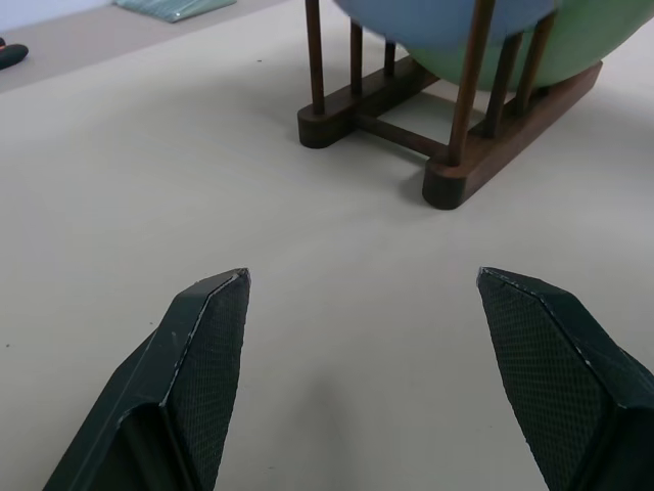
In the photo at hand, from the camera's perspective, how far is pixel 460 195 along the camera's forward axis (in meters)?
0.198

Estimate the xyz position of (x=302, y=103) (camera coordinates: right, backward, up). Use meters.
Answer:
(-0.017, -0.296, 0.105)

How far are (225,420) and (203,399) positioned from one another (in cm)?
1.4

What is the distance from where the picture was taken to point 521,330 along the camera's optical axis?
0.083 metres

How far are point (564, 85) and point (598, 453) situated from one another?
27.1cm

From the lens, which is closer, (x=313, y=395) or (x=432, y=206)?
(x=313, y=395)

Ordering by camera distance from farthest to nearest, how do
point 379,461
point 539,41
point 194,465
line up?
point 539,41 > point 379,461 > point 194,465

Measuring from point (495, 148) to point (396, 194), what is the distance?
0.056 meters

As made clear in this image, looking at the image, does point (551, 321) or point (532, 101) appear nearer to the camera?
point (551, 321)

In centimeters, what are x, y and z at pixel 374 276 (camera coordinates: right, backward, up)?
(2.0, -17.3, -1.3)

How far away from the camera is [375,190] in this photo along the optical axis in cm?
21.8

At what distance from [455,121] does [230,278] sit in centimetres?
14.0

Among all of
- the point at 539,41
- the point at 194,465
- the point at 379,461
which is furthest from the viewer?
the point at 539,41

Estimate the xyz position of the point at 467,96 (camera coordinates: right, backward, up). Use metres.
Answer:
(0.061, -0.175, 0.066)

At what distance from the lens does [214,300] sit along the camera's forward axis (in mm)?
79

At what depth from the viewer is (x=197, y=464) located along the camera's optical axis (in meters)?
0.066

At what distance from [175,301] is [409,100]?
0.262 metres

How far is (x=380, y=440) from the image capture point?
12.1cm

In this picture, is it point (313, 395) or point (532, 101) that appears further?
point (532, 101)

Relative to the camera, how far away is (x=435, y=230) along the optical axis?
194 mm

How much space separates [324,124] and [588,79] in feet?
0.626

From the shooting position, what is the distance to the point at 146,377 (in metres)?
0.061

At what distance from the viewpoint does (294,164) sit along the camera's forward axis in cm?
23.9
